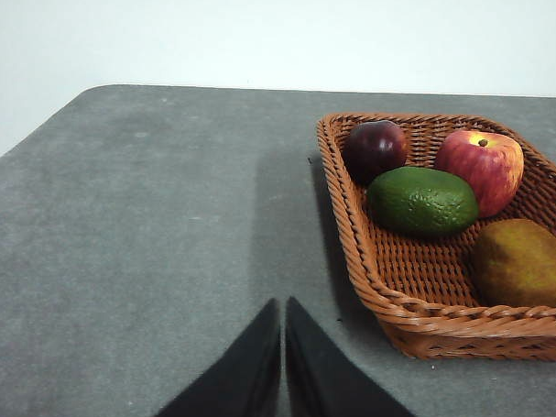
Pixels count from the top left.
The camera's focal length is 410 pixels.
Give the pixel coordinates of a dark purple fruit.
(374, 148)
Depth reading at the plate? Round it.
There isn't a plate in this view.
What distance separates the spot at (374, 294) from the camera? Round it.
21cm
depth from camera for the red-yellow apple
Round it.
33cm
Locate a green fruit and estimate the distance from the camera (cm).
(422, 201), 31cm
